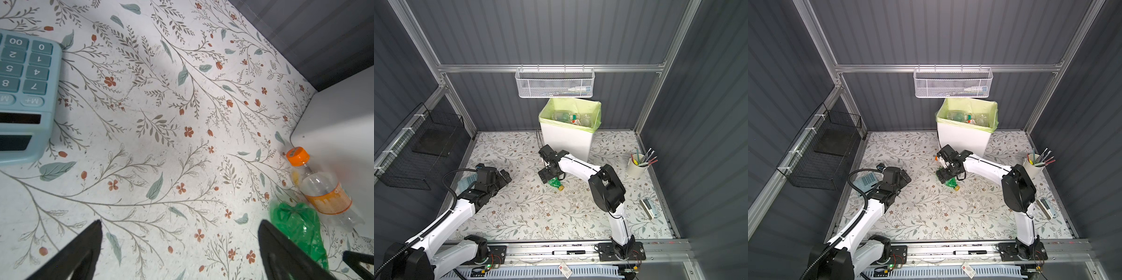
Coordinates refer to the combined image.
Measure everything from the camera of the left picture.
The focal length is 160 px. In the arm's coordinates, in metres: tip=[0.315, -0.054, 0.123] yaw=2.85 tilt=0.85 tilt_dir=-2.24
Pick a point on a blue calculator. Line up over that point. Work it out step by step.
Blue calculator: pixel (3, 97)
Where the gripper would land: (142, 212)
Gap right in the image ≈ -0.139 m
Gap up in the image ≈ 0.101 m
Image right, in the arm's axes = (cos(yaw), sin(yaw)) = (cos(2.85), sin(2.85)) = (-0.958, 0.287)
Image up, in the arm's axes = (-sin(yaw), cos(yaw)) = (-0.287, -0.958)
Move = gap right × image right + gap up × image up = -0.139 × (-0.958, 0.287) + 0.101 × (-0.287, -0.958) = (0.104, -0.137) m
Target = tip + move = (0.315, -0.054) + (0.104, -0.137) = (0.419, -0.191) m
Length of the move = √(0.104² + (-0.137)²) = 0.172 m
Lined up before the move (within 0.02 m)? 0.172 ≥ 0.02, so no
